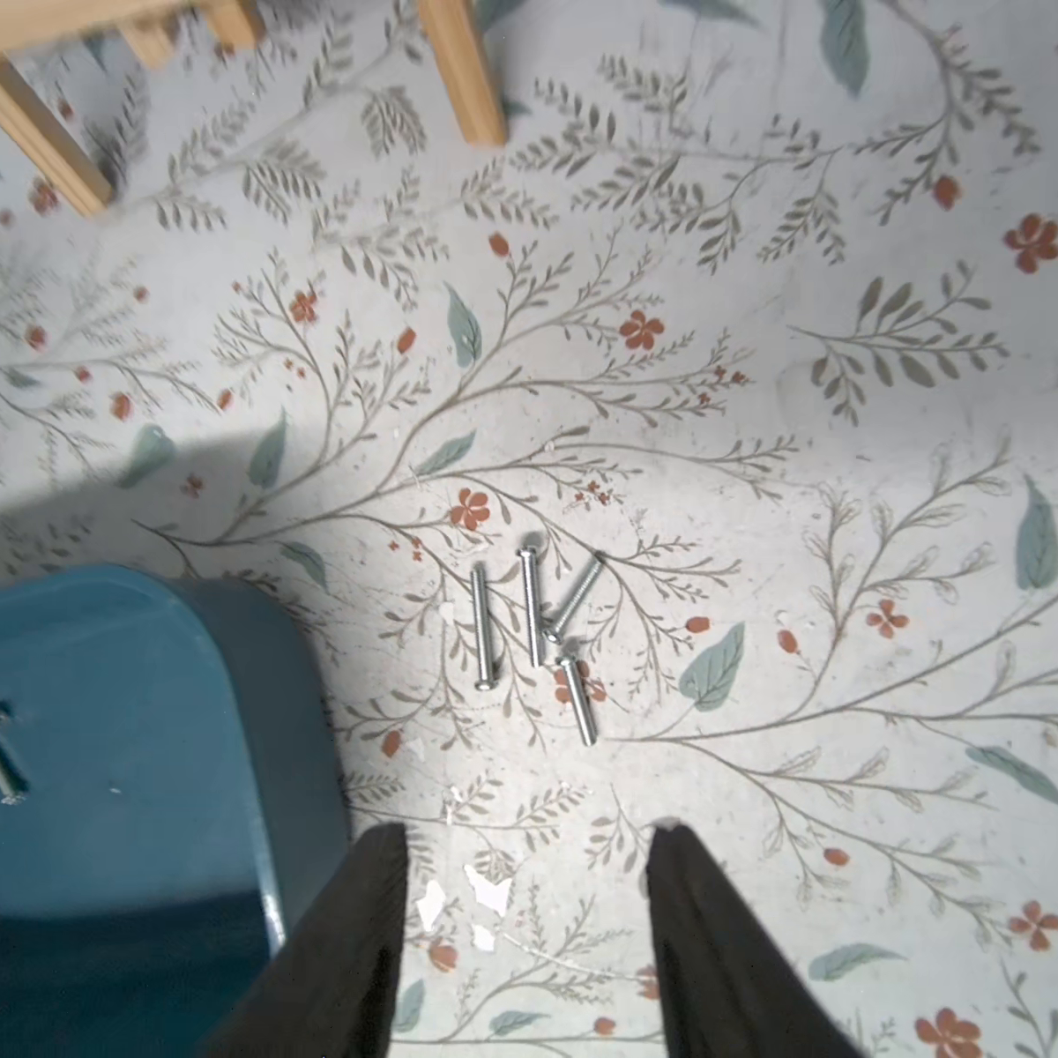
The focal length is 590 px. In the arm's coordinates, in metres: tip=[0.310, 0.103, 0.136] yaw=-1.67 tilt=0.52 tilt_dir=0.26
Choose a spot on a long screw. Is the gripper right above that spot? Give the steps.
Long screw: pixel (527, 553)
Spot straight below the gripper: (609, 672)
Error right in the picture: about -0.030 m
Error up in the picture: about 0.042 m
Picture right, in the arm's axes = (cos(yaw), sin(yaw)) = (cos(-1.67), sin(-1.67)) = (-0.099, -0.995)
Picture up, in the arm's axes = (-sin(yaw), cos(yaw)) = (0.995, -0.099)
Move = error right * picture right + error up * picture up = -0.030 * (-0.099, -0.995) + 0.042 * (0.995, -0.099) = (0.045, 0.026) m
Target = tip + move = (0.310, 0.103) + (0.045, 0.026) = (0.355, 0.129) m
Distance to move = sqrt(0.045^2 + 0.026^2) = 0.052 m
Lined up (within 0.02 m)? 0.052 >= 0.02, so no
